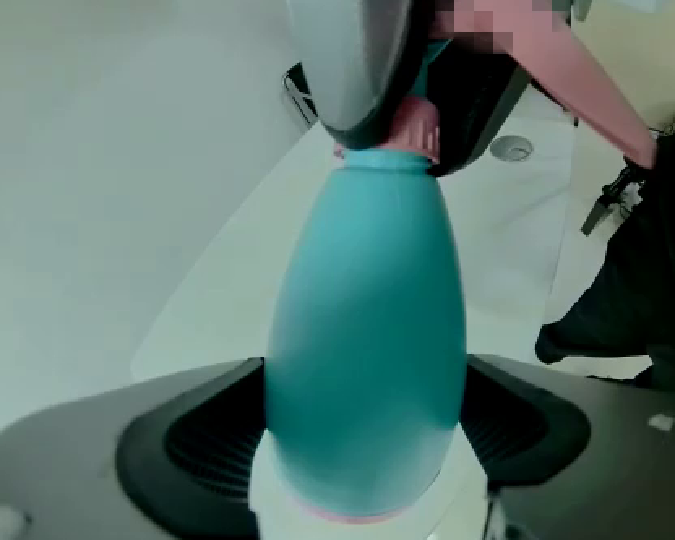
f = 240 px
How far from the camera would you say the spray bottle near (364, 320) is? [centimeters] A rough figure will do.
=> 6 centimeters.
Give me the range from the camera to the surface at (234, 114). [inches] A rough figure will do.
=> 40 inches.
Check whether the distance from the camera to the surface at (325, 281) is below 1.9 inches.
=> No.
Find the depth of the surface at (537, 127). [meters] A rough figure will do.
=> 0.28 meters.
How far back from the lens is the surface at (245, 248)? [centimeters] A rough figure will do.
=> 46 centimeters.
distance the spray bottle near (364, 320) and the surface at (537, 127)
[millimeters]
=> 460 millimeters.
